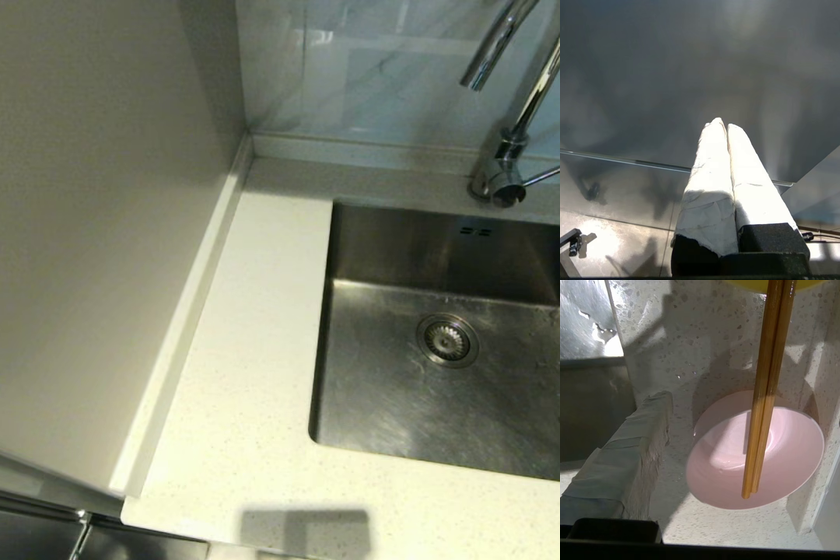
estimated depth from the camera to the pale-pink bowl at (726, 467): 26.3 centimetres
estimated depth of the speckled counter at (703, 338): 18.9 centimetres
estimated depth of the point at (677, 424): 23.3 centimetres
